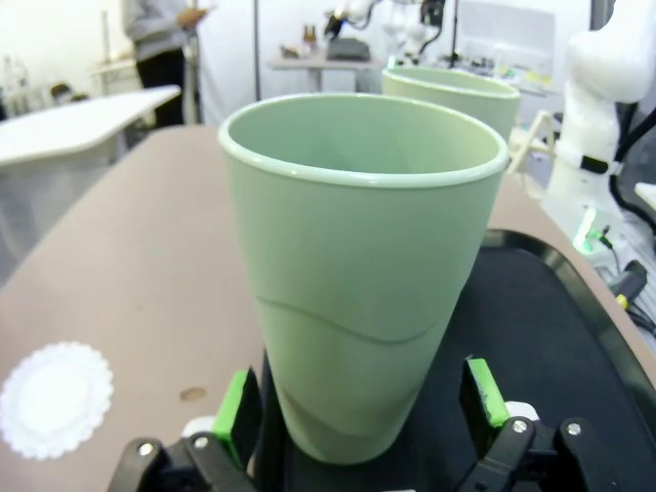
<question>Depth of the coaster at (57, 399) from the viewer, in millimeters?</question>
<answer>Roughly 186 mm</answer>
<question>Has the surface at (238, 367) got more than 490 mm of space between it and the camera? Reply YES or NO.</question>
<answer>NO</answer>
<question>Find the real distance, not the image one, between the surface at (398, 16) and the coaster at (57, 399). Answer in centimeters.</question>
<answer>Roughly 256 cm</answer>
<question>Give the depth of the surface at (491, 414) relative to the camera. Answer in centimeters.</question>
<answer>Roughly 10 cm</answer>
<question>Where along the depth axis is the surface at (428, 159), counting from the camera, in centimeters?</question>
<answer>Roughly 14 cm</answer>
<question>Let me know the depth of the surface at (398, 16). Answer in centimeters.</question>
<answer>Roughly 206 cm</answer>
